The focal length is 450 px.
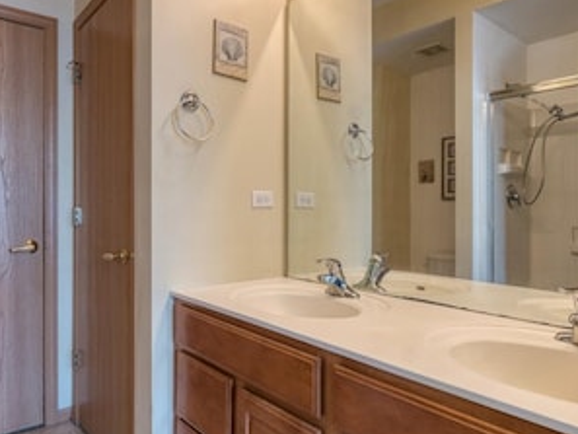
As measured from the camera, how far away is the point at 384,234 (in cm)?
175

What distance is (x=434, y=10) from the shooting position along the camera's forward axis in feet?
5.08

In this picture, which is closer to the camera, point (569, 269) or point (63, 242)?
point (569, 269)

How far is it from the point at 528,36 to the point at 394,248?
2.64 ft

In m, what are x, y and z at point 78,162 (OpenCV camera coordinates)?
(-1.11, -0.29, 2.30)

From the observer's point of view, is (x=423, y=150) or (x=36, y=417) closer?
(x=423, y=150)

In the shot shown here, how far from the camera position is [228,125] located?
5.95 feet

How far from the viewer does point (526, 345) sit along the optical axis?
1078 millimetres

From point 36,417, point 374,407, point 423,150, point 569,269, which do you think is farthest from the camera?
point 36,417

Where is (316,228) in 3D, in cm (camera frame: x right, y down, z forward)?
(11, 5, 197)

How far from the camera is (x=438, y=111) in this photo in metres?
1.56

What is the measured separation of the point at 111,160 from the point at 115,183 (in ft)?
0.38

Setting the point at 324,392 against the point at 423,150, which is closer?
the point at 324,392

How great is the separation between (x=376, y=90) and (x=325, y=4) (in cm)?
46

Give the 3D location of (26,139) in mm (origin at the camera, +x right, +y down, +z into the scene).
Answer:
(-1331, -393, 2201)

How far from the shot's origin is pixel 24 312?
222cm

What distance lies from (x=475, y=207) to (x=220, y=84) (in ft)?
3.45

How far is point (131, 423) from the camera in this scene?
5.79 feet

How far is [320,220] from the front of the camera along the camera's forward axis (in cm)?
196

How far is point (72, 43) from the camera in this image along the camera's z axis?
2.34 m

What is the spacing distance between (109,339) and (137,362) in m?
0.31

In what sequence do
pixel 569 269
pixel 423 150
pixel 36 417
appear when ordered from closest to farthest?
pixel 569 269, pixel 423 150, pixel 36 417

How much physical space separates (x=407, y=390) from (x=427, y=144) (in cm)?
93
